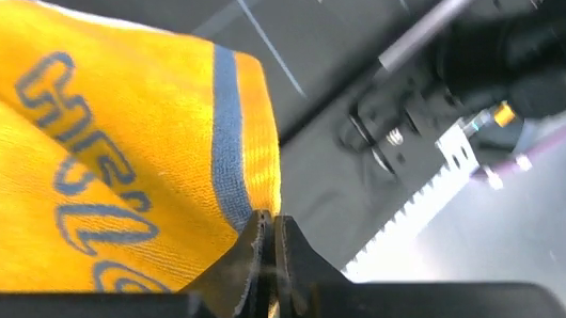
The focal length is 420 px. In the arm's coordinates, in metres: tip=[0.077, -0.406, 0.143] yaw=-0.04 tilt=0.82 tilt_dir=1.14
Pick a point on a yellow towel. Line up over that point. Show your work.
Yellow towel: pixel (108, 153)
Spot straight below the gripper: (197, 175)
Error right in the image ≈ -0.052 m
Error up in the image ≈ 0.023 m
Image right, in the arm's axes = (cos(yaw), sin(yaw)) = (cos(-0.04), sin(-0.04)) = (0.999, -0.040)
Image up, in the arm's axes = (-sin(yaw), cos(yaw)) = (0.040, 0.999)
Move = error right × image right + error up × image up = -0.052 × (0.999, -0.040) + 0.023 × (0.040, 0.999) = (-0.051, 0.025) m
Goal = tip + move = (0.077, -0.406) + (-0.051, 0.025) = (0.026, -0.381) m
Distance to move = √((-0.051)² + 0.025²) = 0.057 m
Lined up already (within 0.02 m)? 0.057 ≥ 0.02, so no
